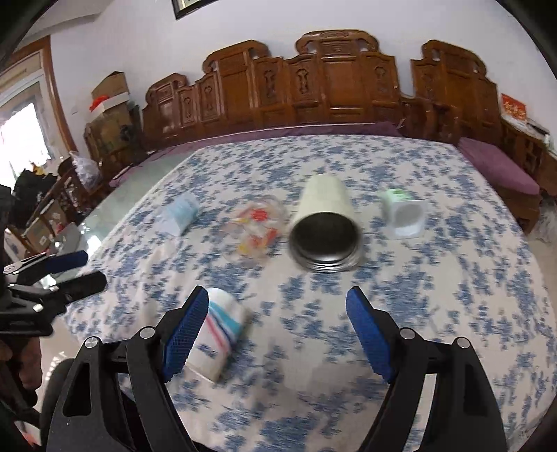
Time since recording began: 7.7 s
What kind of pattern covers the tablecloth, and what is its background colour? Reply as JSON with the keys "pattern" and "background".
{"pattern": "floral", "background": "white"}
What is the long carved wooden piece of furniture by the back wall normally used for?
It is normally used for sitting on.
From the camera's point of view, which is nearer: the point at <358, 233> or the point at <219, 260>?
the point at <358, 233>
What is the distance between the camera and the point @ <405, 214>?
262 millimeters
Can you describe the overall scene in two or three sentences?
A table with a patterned cloth holds a handful of small items, spread apart from one another. Behind it is a large carved wooden bench with purple cushions, against a pale wall. Dark gripper fingers reach in from the bottom, and another dark device is at the left edge.
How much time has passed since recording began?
7.7 seconds
